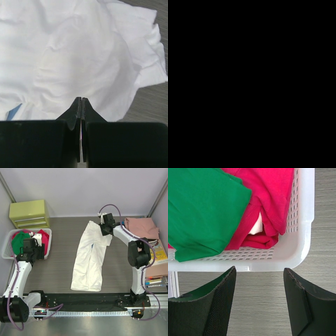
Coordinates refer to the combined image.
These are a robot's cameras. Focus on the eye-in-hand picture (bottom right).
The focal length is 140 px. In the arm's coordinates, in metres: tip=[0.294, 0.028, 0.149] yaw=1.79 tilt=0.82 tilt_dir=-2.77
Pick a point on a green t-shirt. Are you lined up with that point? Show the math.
Green t-shirt: at (197, 206)
Where the gripper would land if it went straight down: (264, 265)
Error right in the image: about -0.093 m
Error up in the image: about 0.078 m
Image right, in the arm's axes = (cos(yaw), sin(yaw)) = (cos(1.79), sin(1.79)) = (-0.217, 0.976)
Image up, in the arm's axes = (-sin(yaw), cos(yaw)) = (-0.976, -0.217)
Move = error right * image right + error up * image up = -0.093 * (-0.217, 0.976) + 0.078 * (-0.976, -0.217) = (-0.056, -0.108) m
Goal = tip + move = (0.294, 0.028) + (-0.056, -0.108) = (0.238, -0.080) m
Length of the move = sqrt((-0.056)^2 + (-0.108)^2) = 0.122 m
Lined up (within 0.02 m)? 0.122 >= 0.02, so no
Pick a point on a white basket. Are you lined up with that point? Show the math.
White basket: at (305, 220)
Where the gripper would land if it went straight down: (264, 265)
Error right in the image: about 0.049 m
Error up in the image: about 0.057 m
Image right, in the arm's axes = (cos(yaw), sin(yaw)) = (cos(1.79), sin(1.79)) = (-0.217, 0.976)
Image up, in the arm's axes = (-sin(yaw), cos(yaw)) = (-0.976, -0.217)
Move = error right * image right + error up * image up = 0.049 * (-0.217, 0.976) + 0.057 * (-0.976, -0.217) = (-0.066, 0.035) m
Goal = tip + move = (0.294, 0.028) + (-0.066, 0.035) = (0.228, 0.063) m
Length of the move = sqrt((-0.066)^2 + 0.035^2) = 0.075 m
Lined up (within 0.02 m)? 0.075 >= 0.02, so no
